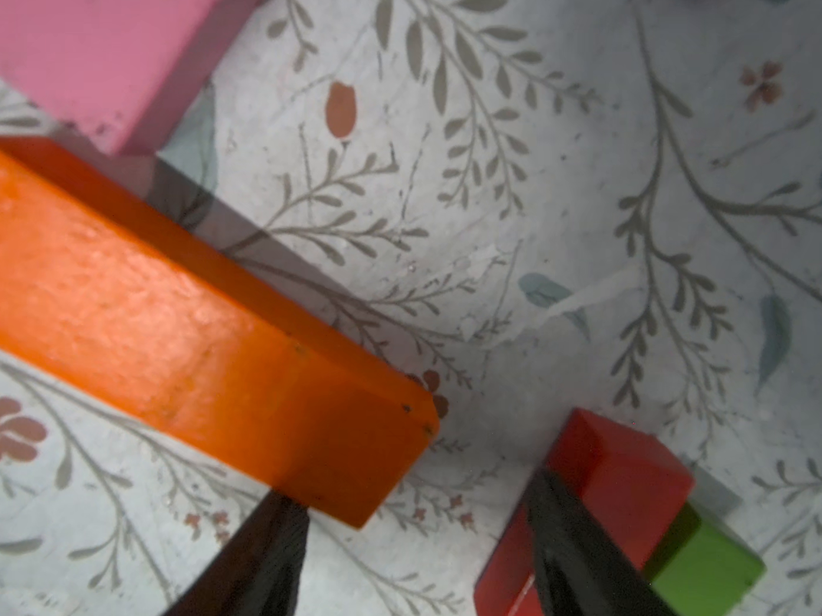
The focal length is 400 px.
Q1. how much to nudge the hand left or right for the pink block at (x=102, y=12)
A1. left: 5 cm

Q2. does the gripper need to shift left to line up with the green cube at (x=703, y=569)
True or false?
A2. false

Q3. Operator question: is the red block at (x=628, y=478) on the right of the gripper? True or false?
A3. true

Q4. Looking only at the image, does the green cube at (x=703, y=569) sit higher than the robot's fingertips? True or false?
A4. false

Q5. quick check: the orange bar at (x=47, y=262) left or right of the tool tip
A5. left

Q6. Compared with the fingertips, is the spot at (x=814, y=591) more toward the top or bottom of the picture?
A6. bottom

